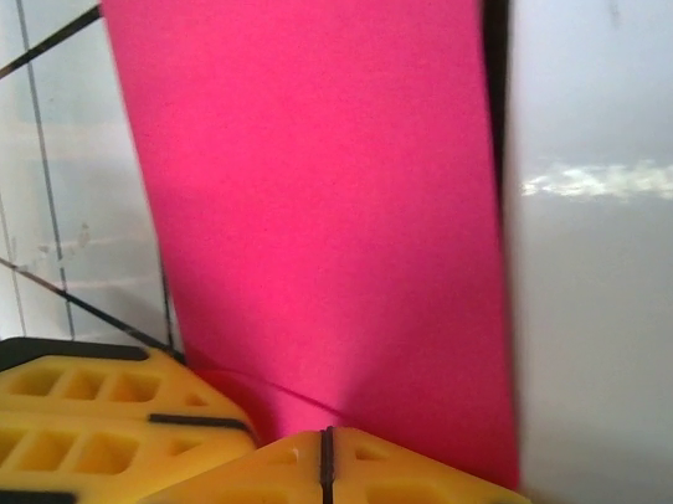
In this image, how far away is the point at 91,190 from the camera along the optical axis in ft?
0.56

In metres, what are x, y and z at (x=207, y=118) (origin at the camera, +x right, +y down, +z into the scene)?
(-0.028, -0.029, 0.107)

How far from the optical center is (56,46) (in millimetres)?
171

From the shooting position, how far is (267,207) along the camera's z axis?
98 mm

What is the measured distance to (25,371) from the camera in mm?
114

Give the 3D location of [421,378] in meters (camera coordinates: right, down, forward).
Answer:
(0.014, 0.020, 0.078)

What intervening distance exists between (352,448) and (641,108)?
62mm

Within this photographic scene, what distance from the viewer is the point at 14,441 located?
9.7cm

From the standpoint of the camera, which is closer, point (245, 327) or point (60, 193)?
point (245, 327)

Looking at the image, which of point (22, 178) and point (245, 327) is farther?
point (22, 178)

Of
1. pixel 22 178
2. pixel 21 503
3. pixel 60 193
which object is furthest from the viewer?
pixel 22 178

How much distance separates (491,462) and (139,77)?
0.12 m

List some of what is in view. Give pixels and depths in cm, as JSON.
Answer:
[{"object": "paper", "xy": [318, 196], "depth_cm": 8.7}]

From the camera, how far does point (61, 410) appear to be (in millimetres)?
103

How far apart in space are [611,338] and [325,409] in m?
0.06

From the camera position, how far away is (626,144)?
5.5 centimetres

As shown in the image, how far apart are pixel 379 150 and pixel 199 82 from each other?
5.2cm

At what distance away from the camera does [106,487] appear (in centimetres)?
8.6
